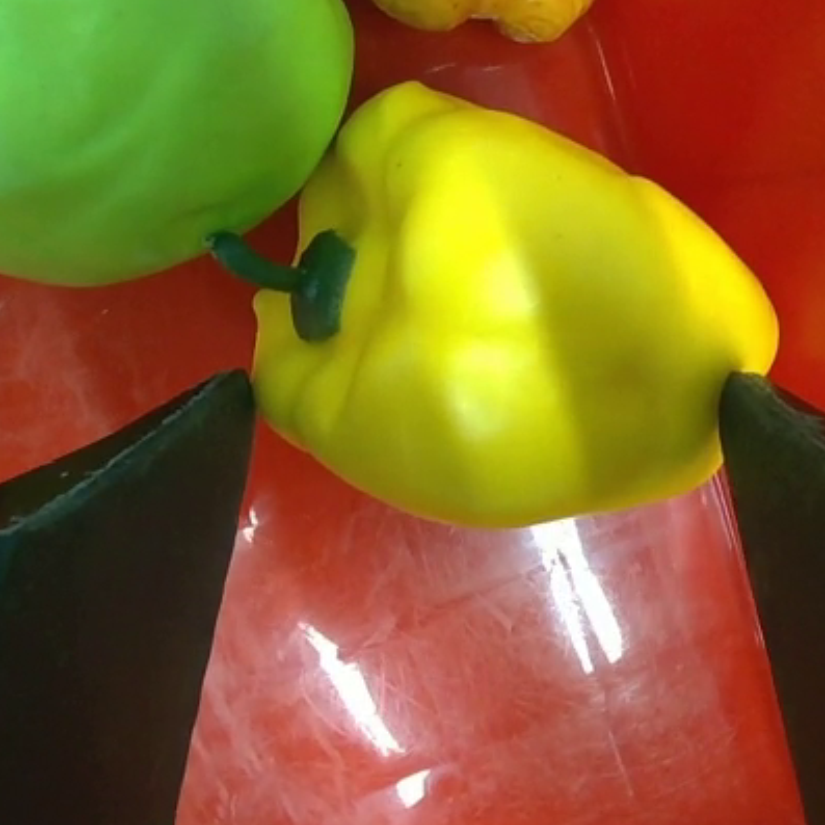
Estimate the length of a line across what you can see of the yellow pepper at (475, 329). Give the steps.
Real size: about 6.5 cm
Opposite edges: (386, 502), (572, 145)
Apparent size = sqrt((572 - 386)^2 + (502 - 145)^2) = 403 px
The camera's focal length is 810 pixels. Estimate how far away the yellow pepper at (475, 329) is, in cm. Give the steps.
Depth = focal length * real size / apparent size = 810 * 6.5 / 403 = 13.1 cm
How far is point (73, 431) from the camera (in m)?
0.17
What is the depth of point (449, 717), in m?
0.19
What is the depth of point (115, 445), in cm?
10.2
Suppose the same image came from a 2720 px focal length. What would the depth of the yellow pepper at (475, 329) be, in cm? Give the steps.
Depth = focal length * real size / apparent size = 2720 * 6.5 / 403 = 43.9 cm
